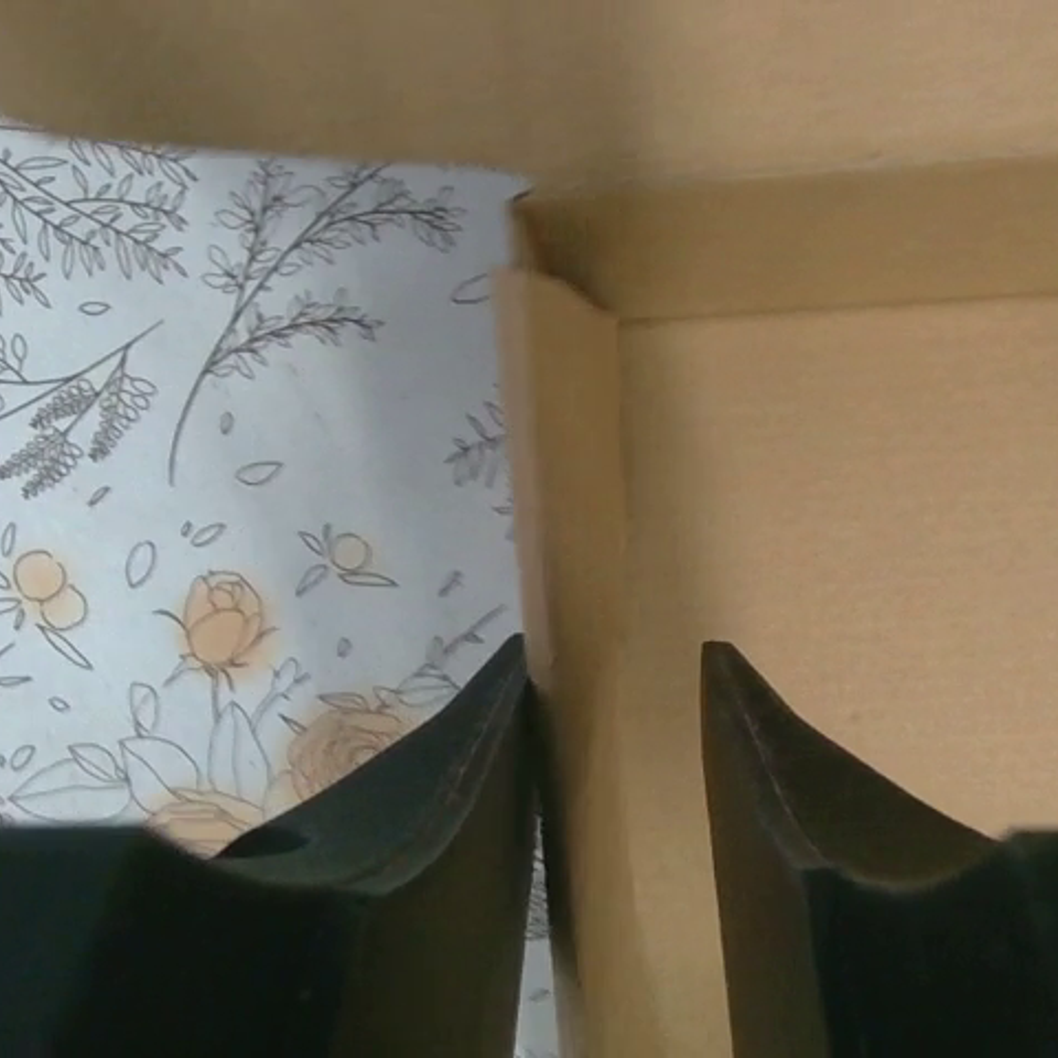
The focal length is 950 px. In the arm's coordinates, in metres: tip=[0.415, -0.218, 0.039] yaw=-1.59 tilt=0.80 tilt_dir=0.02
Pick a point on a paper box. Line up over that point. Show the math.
Paper box: pixel (1037, 307)
Where the gripper would land: (636, 626)
Gap right in the picture ≈ 0.073 m
Gap up in the picture ≈ 0.059 m
Picture right, in the arm's axes = (cos(yaw), sin(yaw)) = (cos(-1.59), sin(-1.59)) = (-0.019, -1.000)
Picture up, in the arm's axes = (-sin(yaw), cos(yaw)) = (1.000, -0.019)
Move = gap right × picture right + gap up × picture up = 0.073 × (-0.019, -1.000) + 0.059 × (1.000, -0.019) = (0.058, -0.074) m
Goal = tip + move = (0.415, -0.218) + (0.058, -0.074) = (0.473, -0.292) m
Length of the move = √(0.058² + (-0.074)²) = 0.094 m
Lined up to begin with (within 0.02 m)? 0.094 ≥ 0.02, so no
